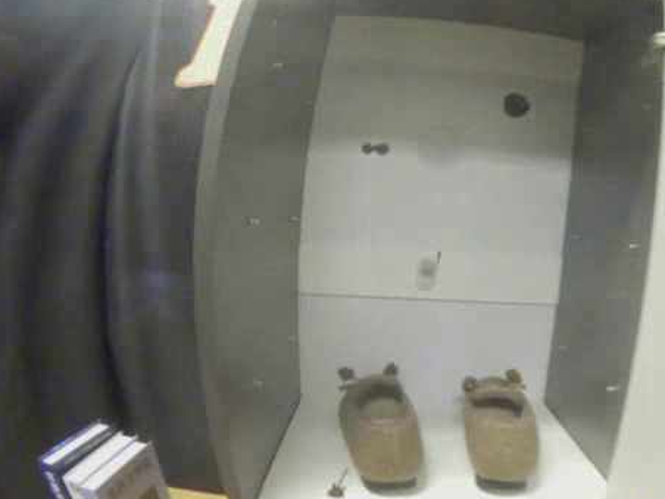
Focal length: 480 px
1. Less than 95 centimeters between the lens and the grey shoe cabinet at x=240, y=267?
Yes.
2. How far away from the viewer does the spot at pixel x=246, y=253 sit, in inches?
Around 17.2 inches.
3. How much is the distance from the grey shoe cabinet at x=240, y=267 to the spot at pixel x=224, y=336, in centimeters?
Around 7.3 centimeters.
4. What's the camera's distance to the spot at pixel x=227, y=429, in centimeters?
Around 34.9 centimeters.
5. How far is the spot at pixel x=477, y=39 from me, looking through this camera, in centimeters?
Around 61.6 centimeters.
